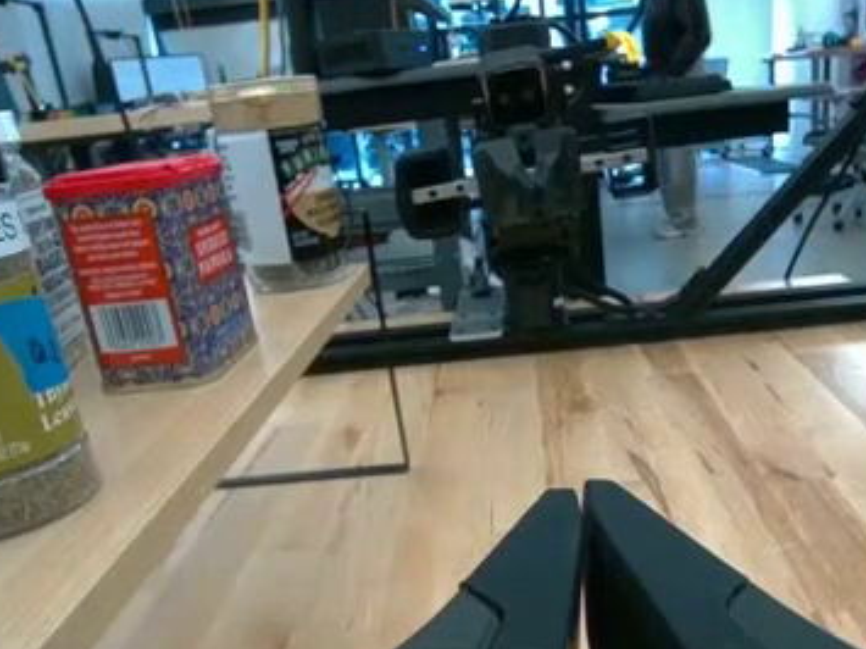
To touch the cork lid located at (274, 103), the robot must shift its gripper 144 mm to the left, 51 mm up and 363 mm forward.
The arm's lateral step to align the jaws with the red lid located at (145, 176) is 147 mm to the left.
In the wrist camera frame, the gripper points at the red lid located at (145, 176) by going up.
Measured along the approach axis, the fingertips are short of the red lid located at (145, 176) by 200 mm.
